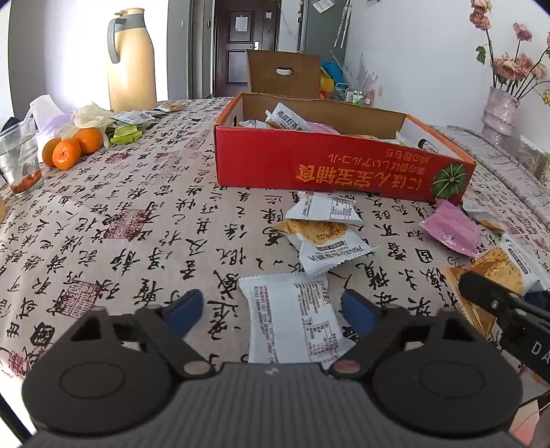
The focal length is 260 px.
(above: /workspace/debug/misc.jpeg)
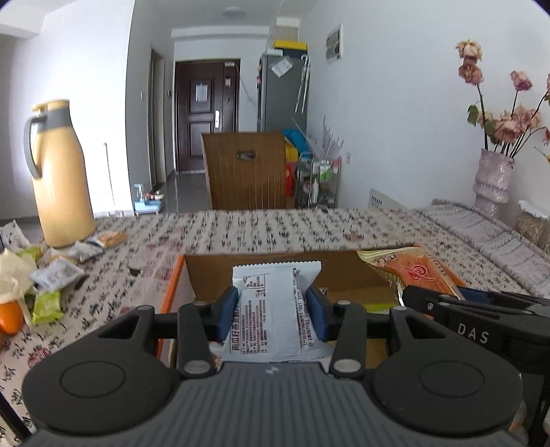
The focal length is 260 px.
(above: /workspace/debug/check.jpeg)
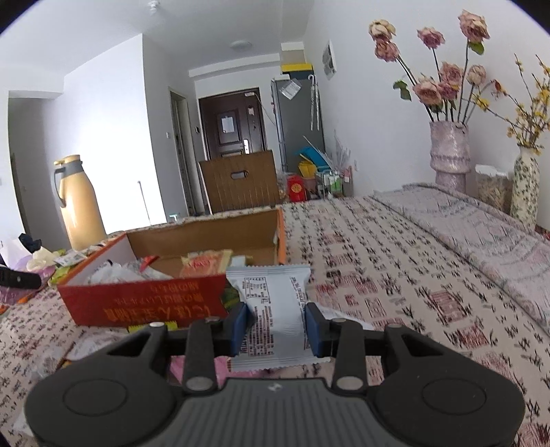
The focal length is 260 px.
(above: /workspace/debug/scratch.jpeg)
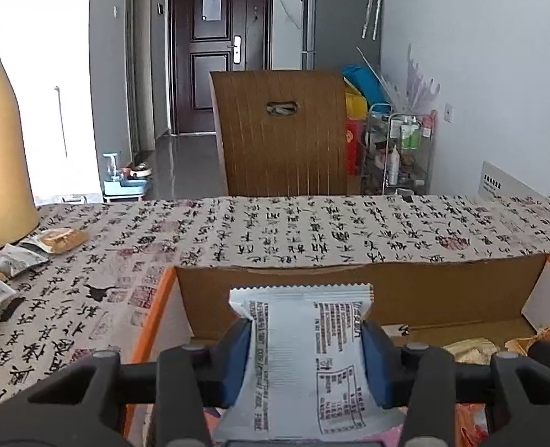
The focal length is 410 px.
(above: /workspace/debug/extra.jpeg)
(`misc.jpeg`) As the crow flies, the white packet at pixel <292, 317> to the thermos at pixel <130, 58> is 69.0 centimetres.
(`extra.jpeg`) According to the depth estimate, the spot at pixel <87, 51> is 225.9 centimetres from the camera.
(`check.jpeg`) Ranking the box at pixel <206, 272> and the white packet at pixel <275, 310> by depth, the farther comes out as the box.
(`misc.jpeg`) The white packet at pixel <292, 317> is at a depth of 14.6 centimetres.
